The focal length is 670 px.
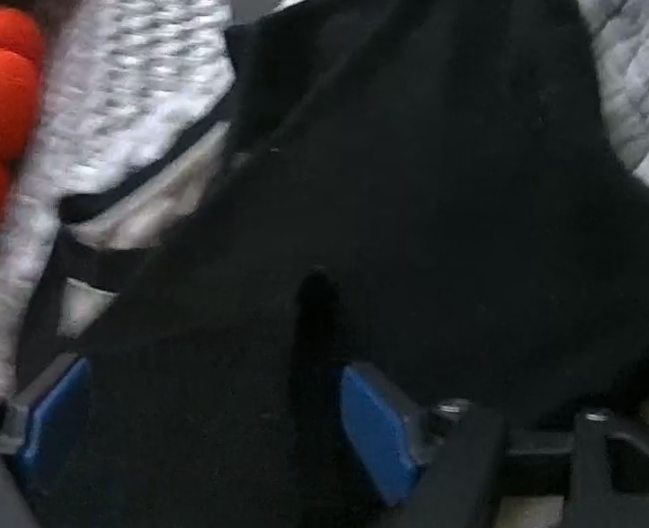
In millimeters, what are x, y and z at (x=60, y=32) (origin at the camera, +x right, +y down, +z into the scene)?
(-286, -255, 664)

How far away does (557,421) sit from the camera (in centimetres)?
12.1

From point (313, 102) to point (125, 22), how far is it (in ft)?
1.44

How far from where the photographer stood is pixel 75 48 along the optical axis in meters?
0.60

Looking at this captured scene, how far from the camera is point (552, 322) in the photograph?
0.13m

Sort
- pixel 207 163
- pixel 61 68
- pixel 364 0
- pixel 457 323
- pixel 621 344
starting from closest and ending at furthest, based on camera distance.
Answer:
1. pixel 621 344
2. pixel 457 323
3. pixel 364 0
4. pixel 207 163
5. pixel 61 68

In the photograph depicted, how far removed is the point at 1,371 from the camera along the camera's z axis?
17.94 inches

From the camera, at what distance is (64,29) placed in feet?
2.18

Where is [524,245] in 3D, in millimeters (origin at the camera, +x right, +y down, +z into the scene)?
(44, -4, 142)

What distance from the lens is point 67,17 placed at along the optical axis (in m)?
0.67

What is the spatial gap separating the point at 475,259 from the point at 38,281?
28.6 centimetres

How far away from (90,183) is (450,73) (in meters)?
0.26

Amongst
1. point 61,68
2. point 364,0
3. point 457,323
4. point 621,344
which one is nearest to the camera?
point 621,344

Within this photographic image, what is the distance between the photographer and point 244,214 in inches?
9.13

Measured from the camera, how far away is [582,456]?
0.08 meters

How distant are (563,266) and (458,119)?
0.05m

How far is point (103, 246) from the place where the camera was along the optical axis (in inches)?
12.27

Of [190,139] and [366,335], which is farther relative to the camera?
[190,139]

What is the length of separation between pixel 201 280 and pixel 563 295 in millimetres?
137

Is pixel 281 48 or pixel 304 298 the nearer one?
pixel 304 298

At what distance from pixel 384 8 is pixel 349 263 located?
92 millimetres

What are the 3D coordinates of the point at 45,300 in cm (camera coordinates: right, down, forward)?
(-15.2, 2.2, 34.5)

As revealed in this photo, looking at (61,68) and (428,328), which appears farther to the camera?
(61,68)
